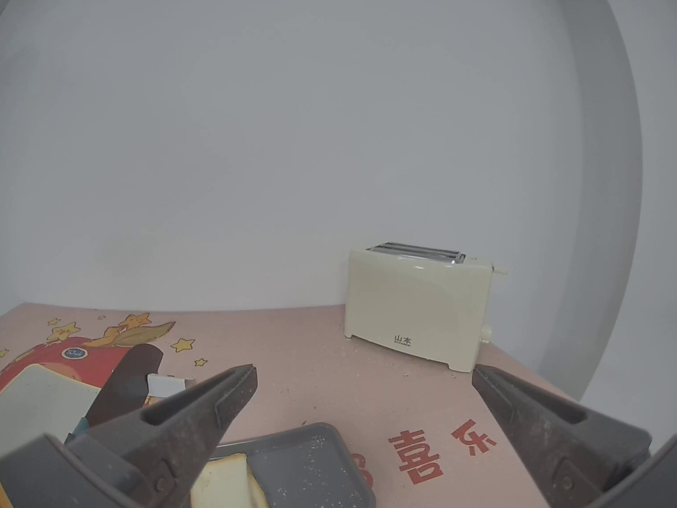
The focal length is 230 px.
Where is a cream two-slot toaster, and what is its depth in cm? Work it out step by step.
Pixel: (412, 300)
Edge pixels: (347, 295), (485, 315)
Apparent size = √((485 - 347)² + (315 - 295)²) = 139 px
Actual size ≈ 21.2 cm
Depth = focal length × actual size / apparent size = 230 × 21.2 / 139 = 35.1 cm
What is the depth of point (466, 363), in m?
0.303
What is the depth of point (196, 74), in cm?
32.1
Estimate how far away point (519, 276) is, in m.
0.733
